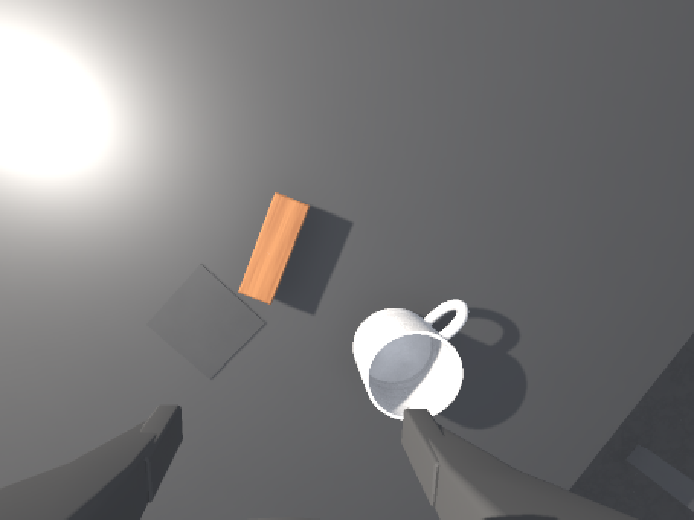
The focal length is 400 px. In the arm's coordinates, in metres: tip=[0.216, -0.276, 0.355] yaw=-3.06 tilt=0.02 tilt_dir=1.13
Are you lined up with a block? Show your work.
Block: pixel (273, 247)
Where the gripper would land: (297, 270)
Gap right in the image ≈ -0.022 m
Gap up in the image ≈ 0.027 m
Image right, in the arm's axes = (cos(yaw), sin(yaw)) = (cos(-3.06), sin(-3.06)) = (-0.997, -0.082)
Image up, in the arm's axes = (-sin(yaw), cos(yaw)) = (0.082, -0.997)
Move = gap right × image right + gap up × image up = -0.022 × (-0.997, -0.082) + 0.027 × (0.082, -0.997) = (0.024, -0.025) m
New position = tip + move = (0.216, -0.276) + (0.024, -0.025) = (0.240, -0.301) m
Length of the move = √(0.024² + (-0.025)²) = 0.035 m
Lined up (within 0.02 m)? 0.035 ≥ 0.02, so no
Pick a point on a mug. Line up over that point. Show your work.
Mug: pixel (409, 359)
Where the gripper would land: (297, 270)
Gap right in the image ≈ 0.123 m
Gap up in the image ≈ -0.095 m
Image right, in the arm's axes = (cos(yaw), sin(yaw)) = (cos(-3.06), sin(-3.06)) = (-0.997, -0.082)
Image up, in the arm's axes = (-sin(yaw), cos(yaw)) = (0.082, -0.997)
Move = gap right × image right + gap up × image up = 0.123 × (-0.997, -0.082) + (-0.095) × (0.082, -0.997) = (-0.130, 0.085) m
New position = tip + move = (0.216, -0.276) + (-0.130, 0.085) = (0.086, -0.191) m
Length of the move = √((-0.130)² + 0.085²) = 0.155 m
Lined up to begin with (within 0.02 m)? 0.155 ≥ 0.02, so no
